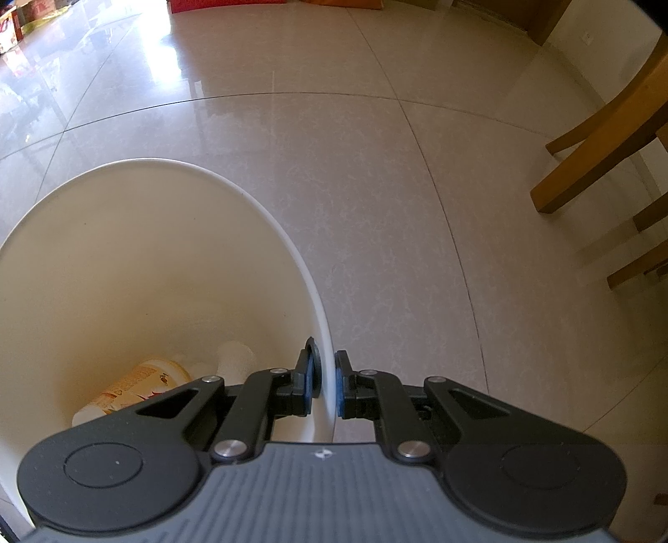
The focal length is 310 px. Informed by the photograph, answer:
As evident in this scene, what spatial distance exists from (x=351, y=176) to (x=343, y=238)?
0.382 feet

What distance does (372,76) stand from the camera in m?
0.60

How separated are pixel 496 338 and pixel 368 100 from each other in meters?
0.50

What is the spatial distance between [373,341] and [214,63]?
0.66 m

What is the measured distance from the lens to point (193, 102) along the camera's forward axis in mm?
514

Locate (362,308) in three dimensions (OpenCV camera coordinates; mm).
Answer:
(62, 34, 425)

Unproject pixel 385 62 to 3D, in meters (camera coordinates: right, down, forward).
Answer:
(0.171, -0.543, 0.630)

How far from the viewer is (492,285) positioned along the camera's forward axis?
463 mm

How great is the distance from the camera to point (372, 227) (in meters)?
0.47

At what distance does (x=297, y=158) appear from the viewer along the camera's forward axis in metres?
0.49

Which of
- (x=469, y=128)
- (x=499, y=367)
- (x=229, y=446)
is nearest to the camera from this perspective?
(x=229, y=446)

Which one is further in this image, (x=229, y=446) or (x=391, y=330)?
(x=391, y=330)

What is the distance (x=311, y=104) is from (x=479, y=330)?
1.628 feet

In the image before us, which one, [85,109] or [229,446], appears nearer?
[229,446]

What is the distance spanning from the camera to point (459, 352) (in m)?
0.42

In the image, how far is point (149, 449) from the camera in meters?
0.05

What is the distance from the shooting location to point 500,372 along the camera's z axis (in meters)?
0.42
